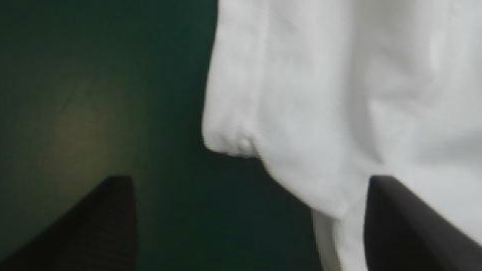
1. How much more forward travel do the fingers need to be level with the cloth at pixel (395, 33) in millimetres? A rough figure will do.
102 mm along the approach axis.
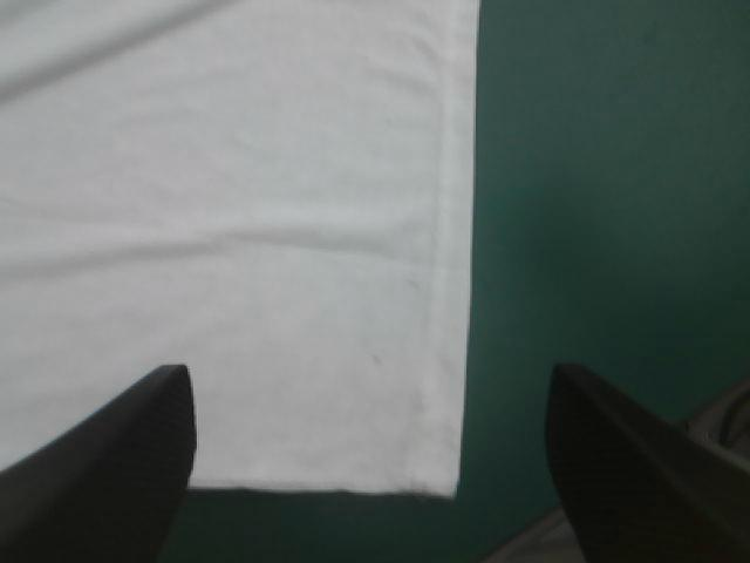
2. How much more forward travel do the fingers need to be level with the cloth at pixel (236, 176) in millimetres? A rough figure will do.
203 mm along the approach axis.
